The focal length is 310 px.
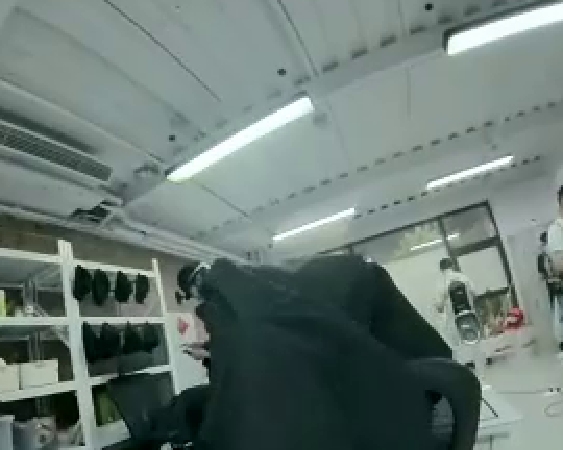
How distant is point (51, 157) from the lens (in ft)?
6.400

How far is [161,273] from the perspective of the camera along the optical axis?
400.7 cm

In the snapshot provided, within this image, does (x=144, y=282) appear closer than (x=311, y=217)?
Yes

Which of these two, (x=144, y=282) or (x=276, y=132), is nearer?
(x=144, y=282)

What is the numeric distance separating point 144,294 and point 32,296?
3.174 ft

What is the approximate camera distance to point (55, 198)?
2.313m

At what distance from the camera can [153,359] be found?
87.71 inches

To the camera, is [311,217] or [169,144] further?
[311,217]

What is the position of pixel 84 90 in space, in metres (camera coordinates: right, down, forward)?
(-1.258, -1.027, 1.930)

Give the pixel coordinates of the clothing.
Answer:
(309,363)

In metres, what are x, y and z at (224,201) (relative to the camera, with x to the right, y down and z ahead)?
(-0.748, -0.335, 4.347)

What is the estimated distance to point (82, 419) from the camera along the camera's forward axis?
1424 mm

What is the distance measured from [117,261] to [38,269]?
1532mm

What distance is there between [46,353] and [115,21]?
8.064 ft

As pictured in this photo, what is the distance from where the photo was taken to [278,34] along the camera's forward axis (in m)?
2.233

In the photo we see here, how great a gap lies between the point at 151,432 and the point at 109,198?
2.265 m

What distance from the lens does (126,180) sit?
3.087 m

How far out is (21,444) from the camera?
101.5 centimetres
